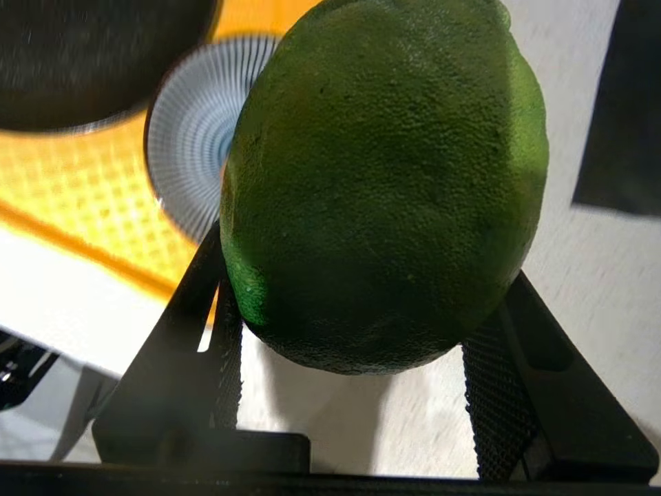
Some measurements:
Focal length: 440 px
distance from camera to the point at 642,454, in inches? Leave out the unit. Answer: 2.7
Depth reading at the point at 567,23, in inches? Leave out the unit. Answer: 11.9
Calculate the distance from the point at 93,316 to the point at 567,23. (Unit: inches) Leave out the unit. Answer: 14.5
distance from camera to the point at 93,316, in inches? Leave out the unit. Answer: 10.7
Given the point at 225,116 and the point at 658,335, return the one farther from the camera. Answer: point at 658,335
